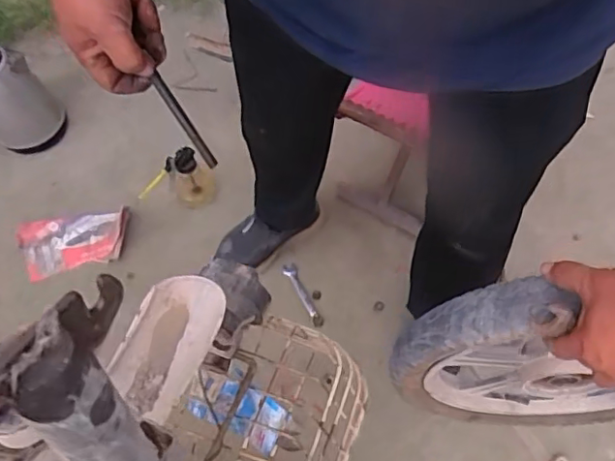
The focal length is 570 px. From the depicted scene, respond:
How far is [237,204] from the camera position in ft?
4.240

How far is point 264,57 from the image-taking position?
77.4cm

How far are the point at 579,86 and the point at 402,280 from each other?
26.01 inches

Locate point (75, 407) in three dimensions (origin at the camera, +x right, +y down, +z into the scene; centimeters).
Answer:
(-10.0, 7.8, 26.2)

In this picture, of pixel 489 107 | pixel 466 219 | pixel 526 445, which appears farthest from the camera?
pixel 526 445

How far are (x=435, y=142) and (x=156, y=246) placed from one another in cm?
75.2

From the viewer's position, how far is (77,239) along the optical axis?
4.146ft

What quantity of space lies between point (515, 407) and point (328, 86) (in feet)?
1.732

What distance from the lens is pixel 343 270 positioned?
1180 millimetres

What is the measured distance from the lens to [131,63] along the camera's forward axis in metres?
0.510

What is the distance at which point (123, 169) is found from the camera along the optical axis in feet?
4.607

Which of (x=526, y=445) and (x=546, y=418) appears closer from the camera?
(x=546, y=418)

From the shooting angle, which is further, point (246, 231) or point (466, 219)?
point (246, 231)

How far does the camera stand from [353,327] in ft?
3.631

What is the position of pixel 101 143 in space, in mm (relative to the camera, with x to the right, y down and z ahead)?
(-470, -198, 1416)

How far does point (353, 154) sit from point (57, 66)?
2.999 ft

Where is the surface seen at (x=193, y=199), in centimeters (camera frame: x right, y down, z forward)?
(-23.7, -6.3, 127.0)

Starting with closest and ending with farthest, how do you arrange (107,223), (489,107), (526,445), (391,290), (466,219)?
(489,107) → (466,219) → (526,445) → (391,290) → (107,223)

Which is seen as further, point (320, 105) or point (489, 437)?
point (489, 437)

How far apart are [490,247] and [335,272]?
0.505 meters

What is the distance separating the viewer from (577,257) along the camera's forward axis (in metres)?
1.159

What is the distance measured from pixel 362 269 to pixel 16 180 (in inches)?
32.77

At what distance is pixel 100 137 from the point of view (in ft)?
4.658
